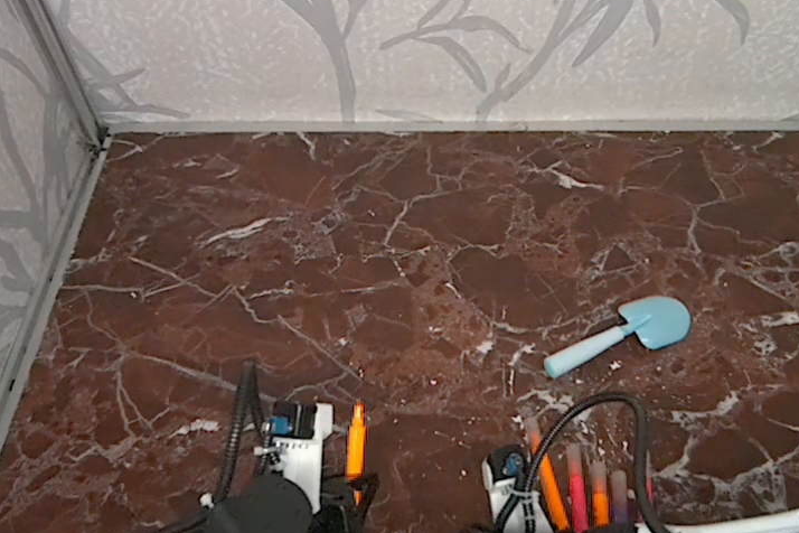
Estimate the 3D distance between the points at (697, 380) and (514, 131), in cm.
46.4
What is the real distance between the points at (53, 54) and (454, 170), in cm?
57.4
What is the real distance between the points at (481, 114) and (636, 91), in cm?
23.6
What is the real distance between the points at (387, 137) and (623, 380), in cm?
50.0
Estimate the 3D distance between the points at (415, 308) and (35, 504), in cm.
47.1
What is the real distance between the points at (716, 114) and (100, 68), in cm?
92.6
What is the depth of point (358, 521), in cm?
75.3
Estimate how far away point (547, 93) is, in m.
1.24
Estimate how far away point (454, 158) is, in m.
1.21
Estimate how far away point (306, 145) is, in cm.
122.4
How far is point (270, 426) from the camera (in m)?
0.69
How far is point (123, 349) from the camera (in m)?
1.00
